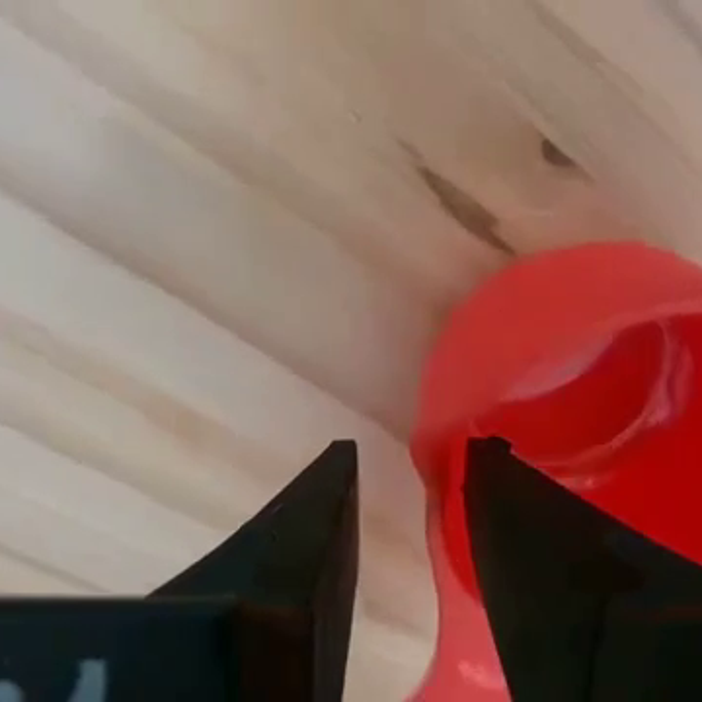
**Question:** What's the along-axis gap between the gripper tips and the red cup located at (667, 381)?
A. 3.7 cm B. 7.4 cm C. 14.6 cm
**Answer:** A

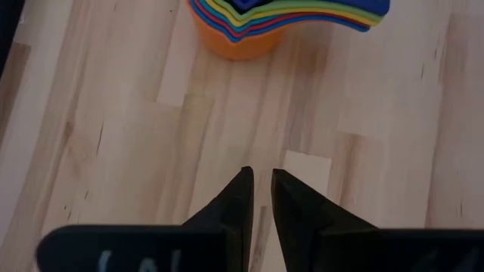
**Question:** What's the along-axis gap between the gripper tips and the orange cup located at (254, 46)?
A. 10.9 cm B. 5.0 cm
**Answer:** A

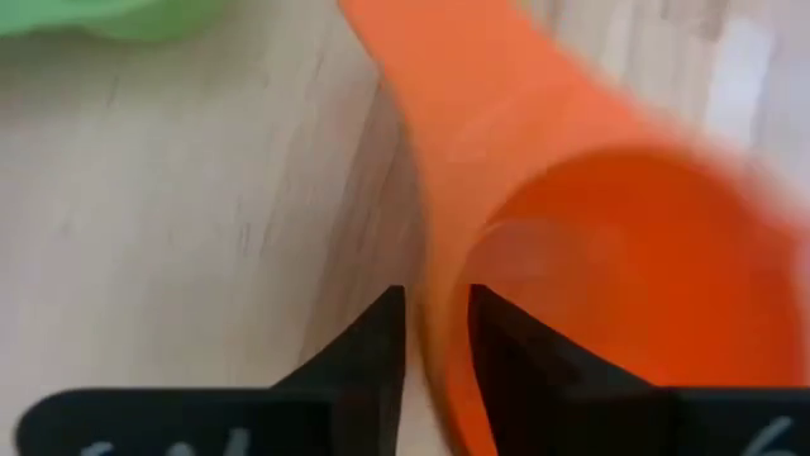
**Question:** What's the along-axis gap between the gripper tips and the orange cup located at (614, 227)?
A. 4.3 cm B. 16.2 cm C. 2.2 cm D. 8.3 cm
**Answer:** C

